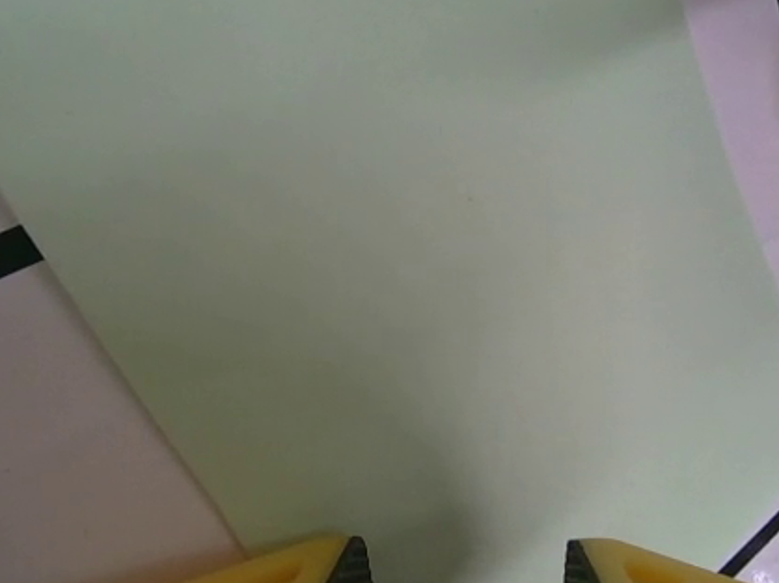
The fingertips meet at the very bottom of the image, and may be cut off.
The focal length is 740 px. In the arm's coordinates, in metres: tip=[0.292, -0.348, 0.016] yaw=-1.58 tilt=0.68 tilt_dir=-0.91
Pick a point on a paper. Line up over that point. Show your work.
Paper: at (345, 168)
Spot straight below the gripper: (432, 549)
Error right in the picture: about -0.013 m
Error up in the picture: about 0.051 m
Picture right, in the arm's axes = (cos(yaw), sin(yaw)) = (cos(-1.58), sin(-1.58)) = (-0.009, -1.000)
Picture up, in the arm's axes = (-sin(yaw), cos(yaw)) = (1.000, -0.009)
Move = error right * picture right + error up * picture up = -0.013 * (-0.009, -1.000) + 0.051 * (1.000, -0.009) = (0.051, 0.013) m
Target = tip + move = (0.292, -0.348) + (0.051, 0.013) = (0.343, -0.335) m
Distance to move = sqrt(0.051^2 + 0.013^2) = 0.053 m
Lined up to begin with (within 0.02 m)? 0.053 >= 0.02, so no
